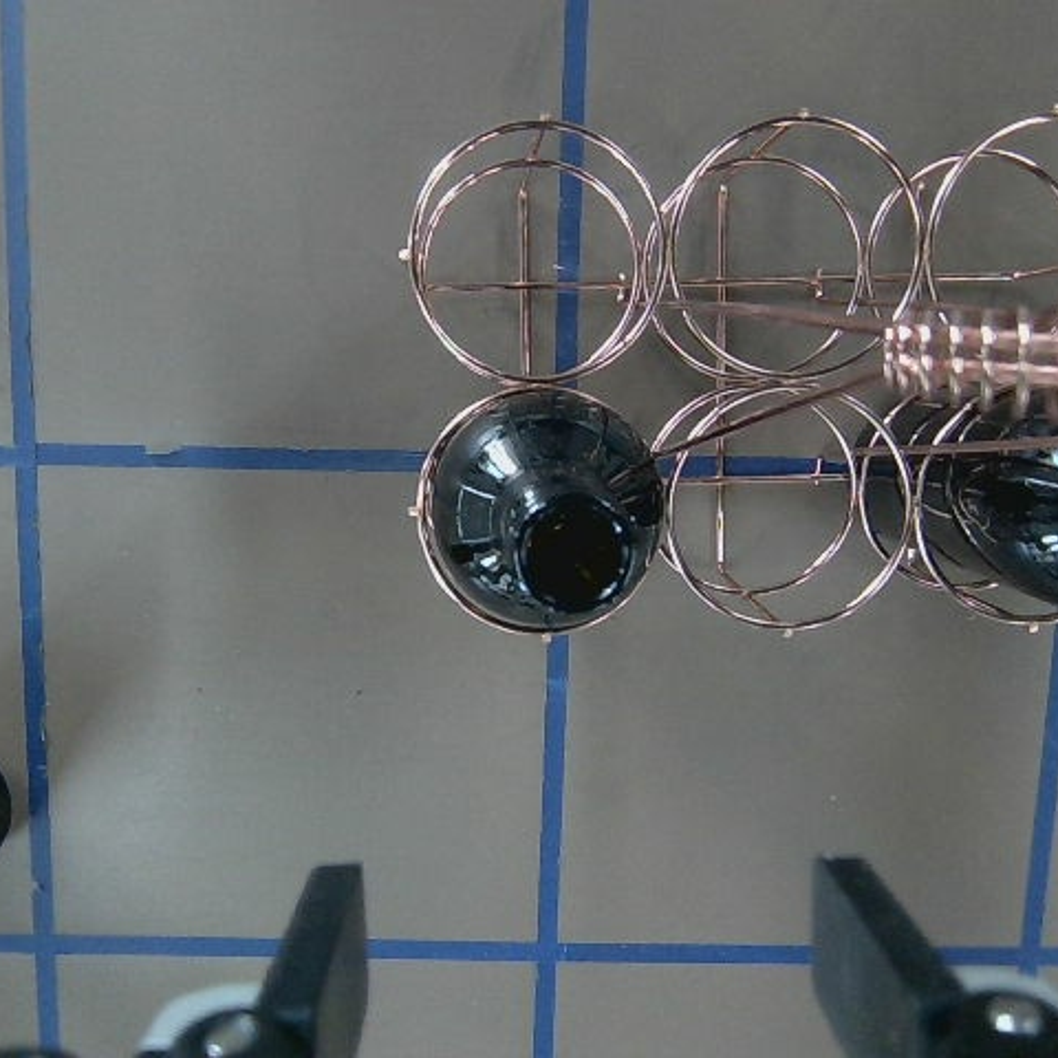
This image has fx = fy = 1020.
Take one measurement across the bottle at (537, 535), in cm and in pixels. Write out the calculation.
Physical span ~ 7.6 cm
Edges: (530, 632), (549, 388)
Apparent span = sqrt((549 - 530)**2 + (632 - 388)**2) = 245 px
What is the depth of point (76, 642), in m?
0.47
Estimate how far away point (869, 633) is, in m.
0.48
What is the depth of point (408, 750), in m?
0.48
